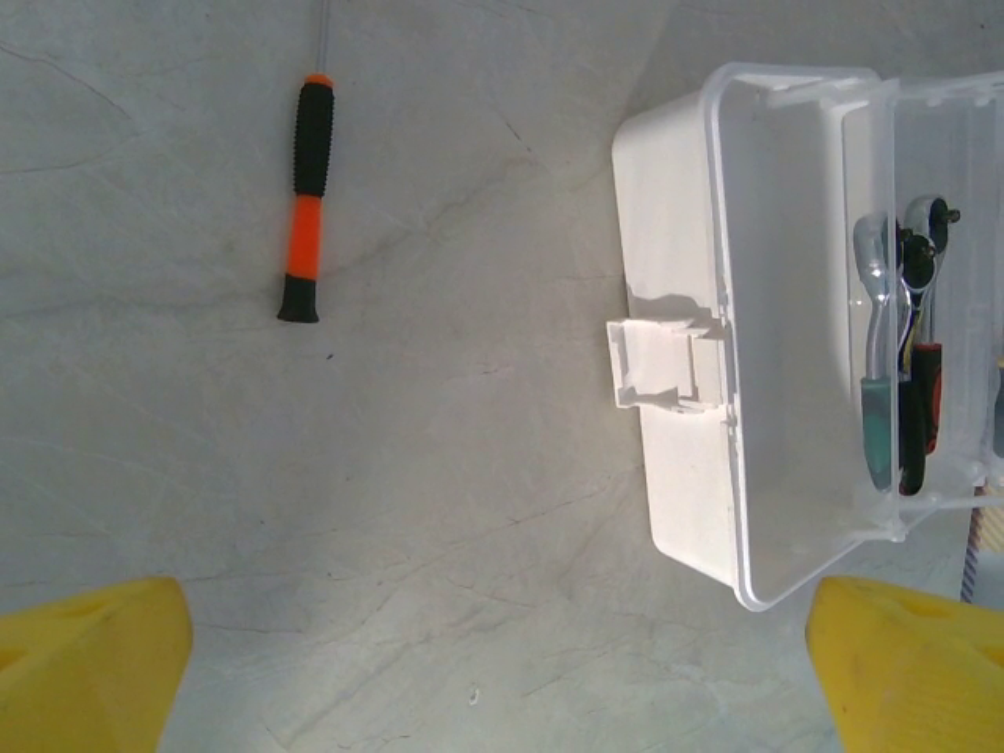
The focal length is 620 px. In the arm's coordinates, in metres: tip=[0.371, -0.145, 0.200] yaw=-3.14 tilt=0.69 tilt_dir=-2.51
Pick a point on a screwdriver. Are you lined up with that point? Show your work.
Screwdriver: at (316, 109)
Going straight down, the gripper lands at: (243, 444)
Offset right in the image: about 0.027 m
Offset up in the image: about 0.129 m
Image right, in the arm's axes = (cos(yaw), sin(yaw)) = (cos(-3.14), sin(-3.14)) = (-1.000, -0.002)
Image up, in the arm's axes = (-sin(yaw), cos(yaw)) = (0.002, -1.000)
Move = offset right * image right + offset up * image up = 0.027 * (-1.000, -0.002) + 0.129 * (0.002, -1.000) = (-0.027, -0.129) m
Goal = tip + move = (0.371, -0.145) + (-0.027, -0.129) = (0.344, -0.274) m
Length of the move = sqrt((-0.027)^2 + (-0.129)^2) = 0.132 m
Lined up (within 0.02 m)? 0.132 >= 0.02, so no
